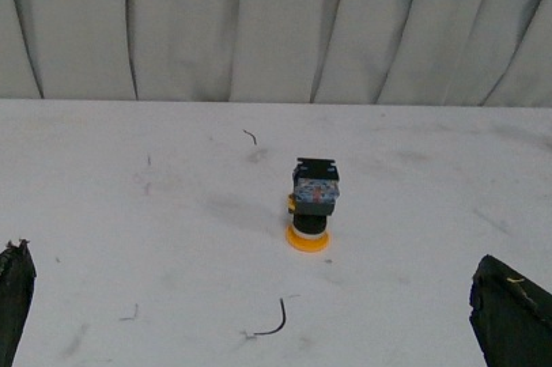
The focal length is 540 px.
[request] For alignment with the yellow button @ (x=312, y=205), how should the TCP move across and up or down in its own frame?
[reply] Right: 3.4 inches and down: 8.1 inches.
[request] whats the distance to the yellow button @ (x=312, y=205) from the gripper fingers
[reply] 14.2 inches.
